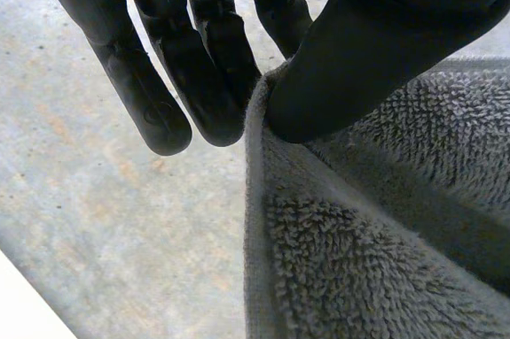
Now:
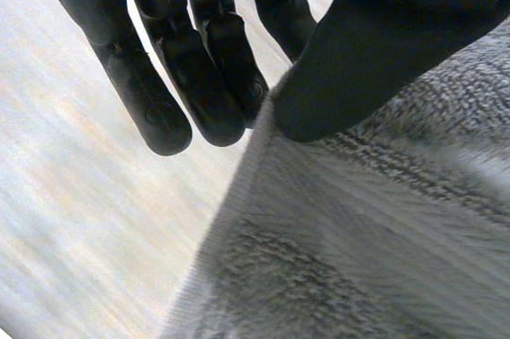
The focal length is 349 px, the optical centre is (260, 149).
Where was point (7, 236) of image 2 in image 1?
[57, 240]
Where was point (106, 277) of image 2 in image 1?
[126, 275]
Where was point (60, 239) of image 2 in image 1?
[94, 244]
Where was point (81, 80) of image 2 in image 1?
[116, 127]
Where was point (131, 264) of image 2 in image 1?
[145, 266]
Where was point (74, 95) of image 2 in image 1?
[111, 138]
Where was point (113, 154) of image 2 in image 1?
[136, 182]
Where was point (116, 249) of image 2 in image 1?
[134, 254]
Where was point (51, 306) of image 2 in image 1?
[84, 295]
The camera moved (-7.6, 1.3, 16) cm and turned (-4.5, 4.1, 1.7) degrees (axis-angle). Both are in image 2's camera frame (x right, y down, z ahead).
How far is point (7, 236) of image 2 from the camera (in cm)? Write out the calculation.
In image 1: (57, 240)
Lens distortion: small
With the camera's turn undone = (57, 240) rotated by (4.5, -4.1, -1.7) degrees = (29, 221)
Disparity in x = 29 − 7 = 22 px
Pixels from centre = 29 − 260 = -231 px
Depth = (focal length × move right − pixels from centre × move ahead) ÷ disparity = (349 × (-7.6) − (-231) × 16) ÷ 22 = (-2652.4 − (-3696)) ÷ 22 = 1043.6 ÷ 22 = 47.4 cm
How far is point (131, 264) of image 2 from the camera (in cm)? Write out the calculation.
In image 1: (145, 266)
Lens distortion: small
With the camera's turn undone = (145, 266) rotated by (4.5, -4.1, -1.7) degrees = (123, 243)
Disparity in y = 243 − 264 = -21 px
Pixels from centre = 243 − 149 = 94 px
Depth = (focal length × move down − pixels from centre × move ahead) ÷ disparity = (349 × 1.3 − 94 × 16) ÷ (-21) = (453.7 − 1504) ÷ (-21) = -1050.3 ÷ (-21) = 50.0 cm
